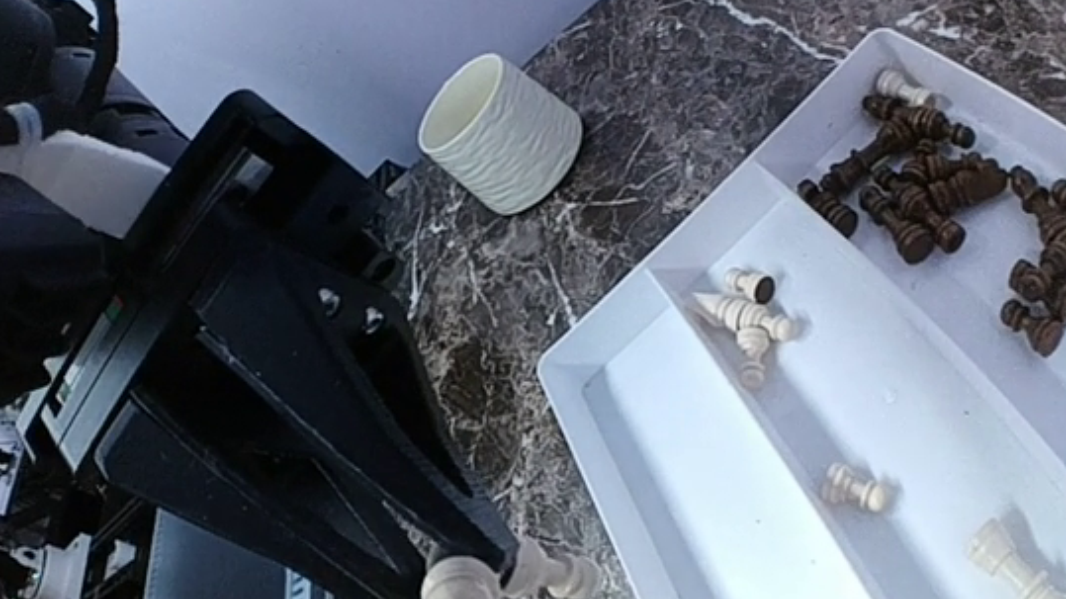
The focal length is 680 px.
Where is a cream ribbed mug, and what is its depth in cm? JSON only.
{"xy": [497, 127], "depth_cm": 45.3}
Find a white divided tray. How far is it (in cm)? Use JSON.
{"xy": [904, 382], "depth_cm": 24.4}
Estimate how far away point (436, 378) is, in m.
0.498
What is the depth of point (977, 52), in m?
0.270
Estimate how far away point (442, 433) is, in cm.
15.4
